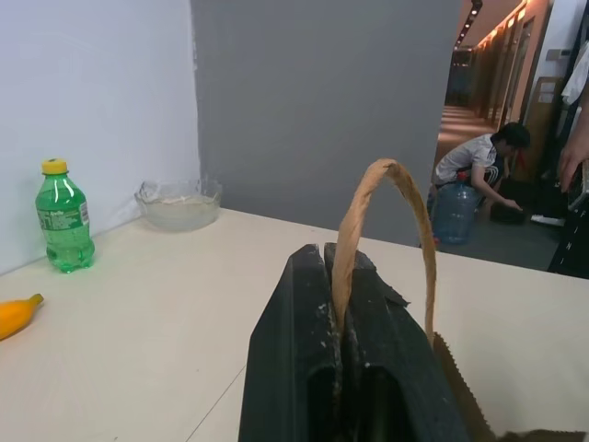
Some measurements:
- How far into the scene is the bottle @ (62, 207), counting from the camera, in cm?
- Maybe 49.5 centimeters.
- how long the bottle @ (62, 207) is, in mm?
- It's 162 millimeters long.
